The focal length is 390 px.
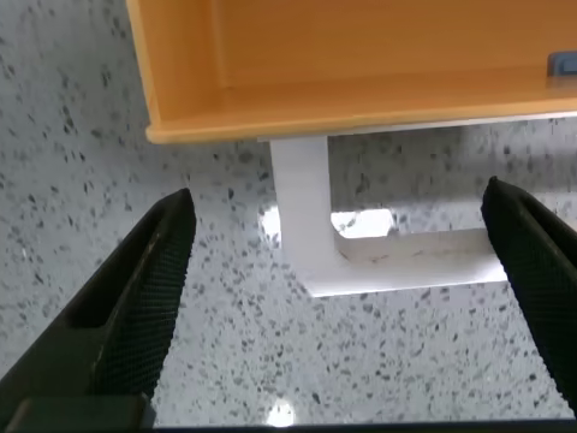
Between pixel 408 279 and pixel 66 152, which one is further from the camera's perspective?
pixel 66 152

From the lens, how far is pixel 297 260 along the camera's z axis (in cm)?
11.9

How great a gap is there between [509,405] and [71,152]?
22.8cm

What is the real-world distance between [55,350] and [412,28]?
12.3 cm

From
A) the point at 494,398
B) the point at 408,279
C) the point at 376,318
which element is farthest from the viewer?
the point at 494,398

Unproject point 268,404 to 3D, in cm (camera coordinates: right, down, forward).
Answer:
(-0.9, 9.0, 18.7)

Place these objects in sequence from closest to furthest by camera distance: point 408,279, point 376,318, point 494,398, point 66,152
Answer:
1. point 408,279
2. point 66,152
3. point 376,318
4. point 494,398

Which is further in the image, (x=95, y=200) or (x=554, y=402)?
(x=554, y=402)

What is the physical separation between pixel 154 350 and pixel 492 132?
12.9 cm

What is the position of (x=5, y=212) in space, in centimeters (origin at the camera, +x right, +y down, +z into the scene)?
(-10.4, -0.2, 14.7)

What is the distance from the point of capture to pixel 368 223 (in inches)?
5.90

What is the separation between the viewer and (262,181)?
5.63 inches

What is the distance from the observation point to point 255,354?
0.573 ft

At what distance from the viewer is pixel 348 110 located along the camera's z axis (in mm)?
91

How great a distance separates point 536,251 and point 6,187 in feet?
0.557

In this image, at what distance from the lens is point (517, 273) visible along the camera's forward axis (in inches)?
3.81

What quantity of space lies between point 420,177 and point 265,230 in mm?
62

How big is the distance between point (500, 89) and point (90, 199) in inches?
5.46

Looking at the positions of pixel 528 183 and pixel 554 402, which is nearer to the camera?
pixel 528 183

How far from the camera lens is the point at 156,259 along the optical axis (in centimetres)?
9.1

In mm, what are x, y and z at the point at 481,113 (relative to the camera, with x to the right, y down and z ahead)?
(44, -23, 86)

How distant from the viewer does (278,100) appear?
4.20 inches

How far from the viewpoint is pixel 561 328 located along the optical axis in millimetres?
79
